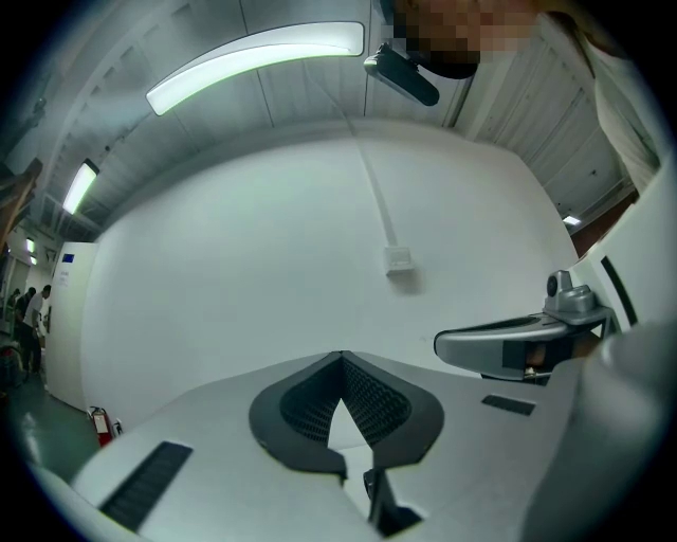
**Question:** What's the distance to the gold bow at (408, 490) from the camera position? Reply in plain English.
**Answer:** I can't answer that: there isn't a gold bow in the photo.

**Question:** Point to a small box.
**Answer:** (399, 259)

